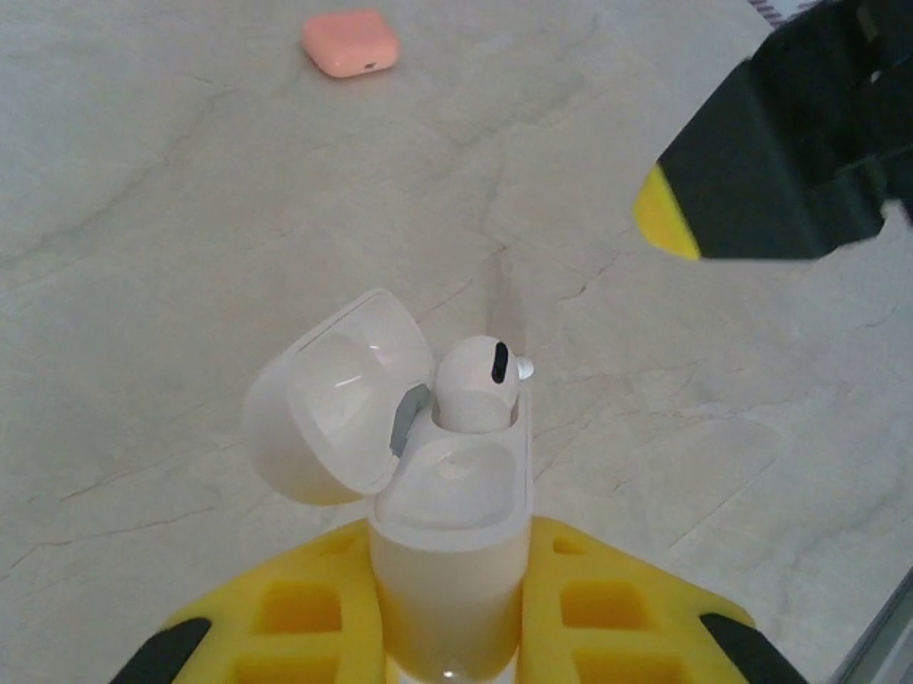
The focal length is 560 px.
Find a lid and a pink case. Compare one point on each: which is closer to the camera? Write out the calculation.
Lid: at (331, 406), depth ≈ 7.1 cm
Pink case: at (350, 43), depth ≈ 34.9 cm
Comparison: 7.1 < 34.9
Answer: lid
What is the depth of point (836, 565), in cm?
30.6
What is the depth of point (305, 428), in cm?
6.1
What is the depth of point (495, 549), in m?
0.062
